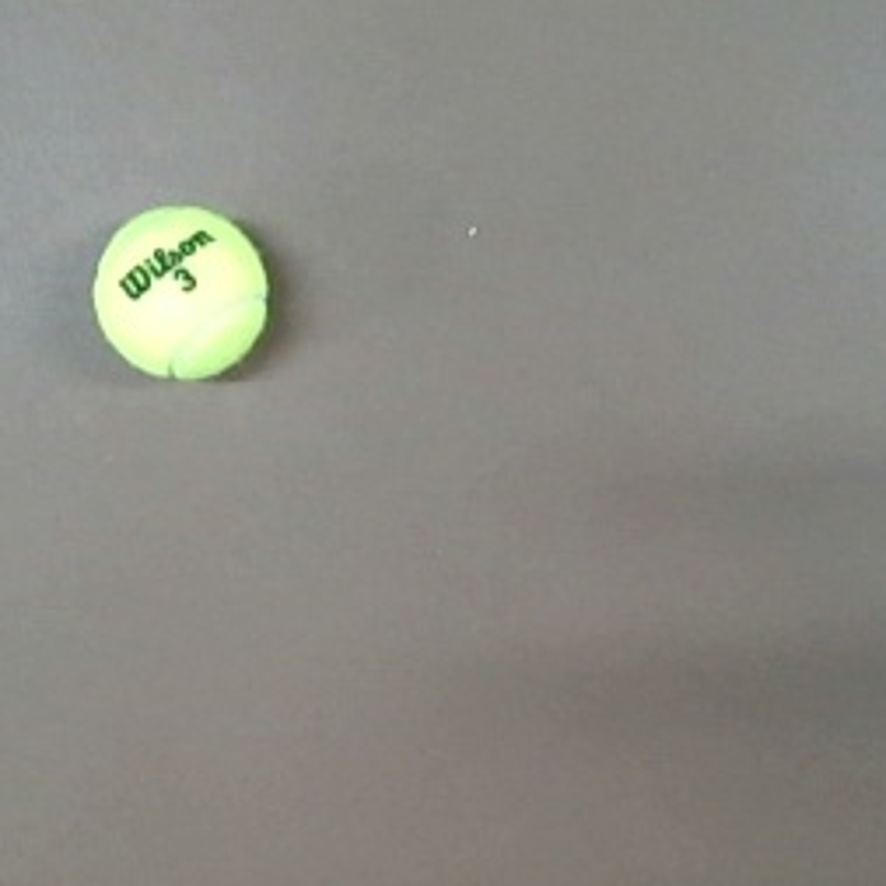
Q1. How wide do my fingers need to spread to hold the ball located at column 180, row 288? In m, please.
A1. 0.07 meters

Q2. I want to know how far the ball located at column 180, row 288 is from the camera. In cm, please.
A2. 52 centimeters

